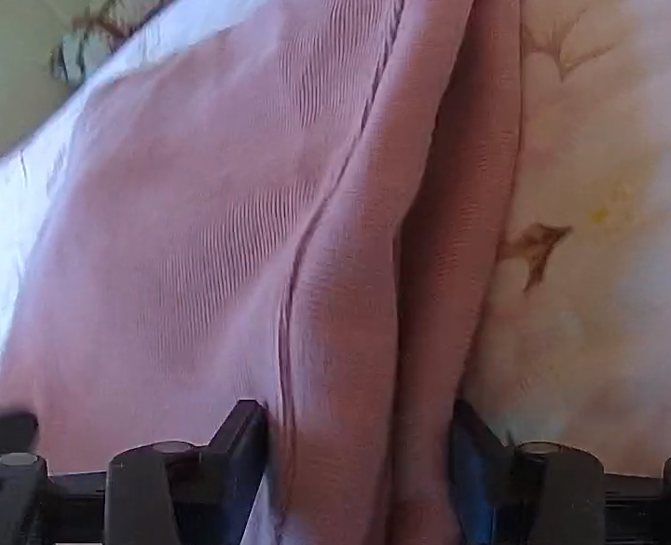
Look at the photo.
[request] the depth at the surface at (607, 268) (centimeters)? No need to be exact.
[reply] 14
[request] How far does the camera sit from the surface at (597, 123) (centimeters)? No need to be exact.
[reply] 16
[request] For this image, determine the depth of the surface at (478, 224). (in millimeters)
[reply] 147
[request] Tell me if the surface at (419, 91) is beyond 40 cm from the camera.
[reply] Nope.
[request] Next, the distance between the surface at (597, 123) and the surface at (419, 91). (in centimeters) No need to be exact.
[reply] 5
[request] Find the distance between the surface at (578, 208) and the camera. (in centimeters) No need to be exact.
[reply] 15
